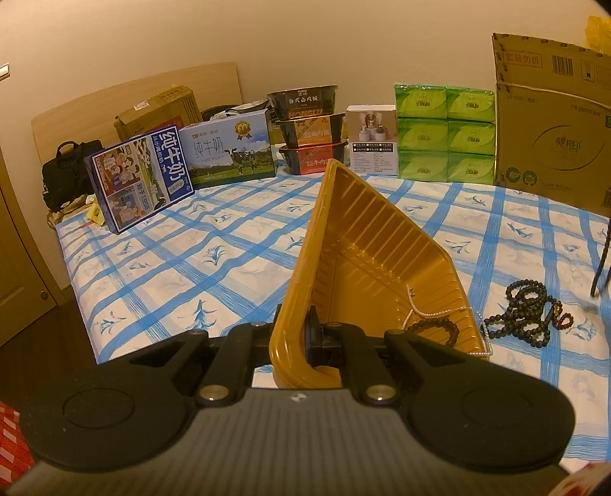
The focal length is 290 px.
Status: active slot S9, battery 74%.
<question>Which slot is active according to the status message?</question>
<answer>The active slot is S9.</answer>
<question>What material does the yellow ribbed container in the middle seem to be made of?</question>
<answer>Plastic</answer>
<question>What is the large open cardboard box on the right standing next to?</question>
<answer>a stack of green packs</answer>
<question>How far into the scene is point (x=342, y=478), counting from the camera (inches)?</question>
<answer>1.3 in.</answer>
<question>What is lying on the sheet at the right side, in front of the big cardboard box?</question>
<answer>a string of dark beads</answer>
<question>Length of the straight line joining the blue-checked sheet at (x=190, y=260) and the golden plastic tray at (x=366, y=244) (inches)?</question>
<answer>12.2 in.</answer>
